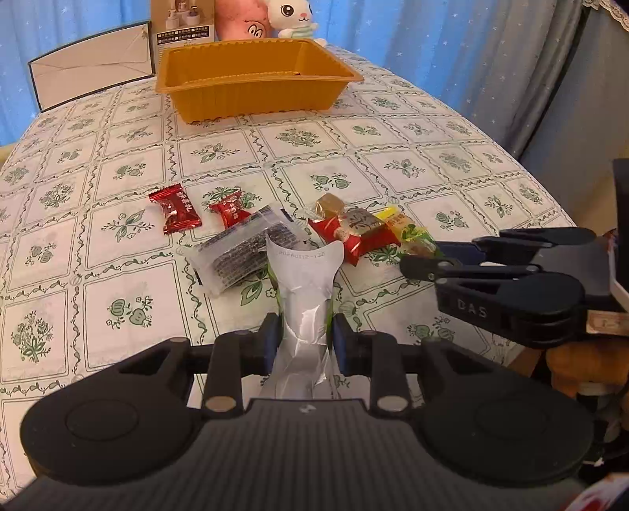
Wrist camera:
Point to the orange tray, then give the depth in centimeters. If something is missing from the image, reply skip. column 256, row 79, 30.4cm
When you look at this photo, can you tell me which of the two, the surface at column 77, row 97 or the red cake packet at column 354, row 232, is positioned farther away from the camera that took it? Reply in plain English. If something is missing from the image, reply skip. The surface at column 77, row 97 lies farther out.
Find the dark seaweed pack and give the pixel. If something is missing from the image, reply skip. column 243, row 252
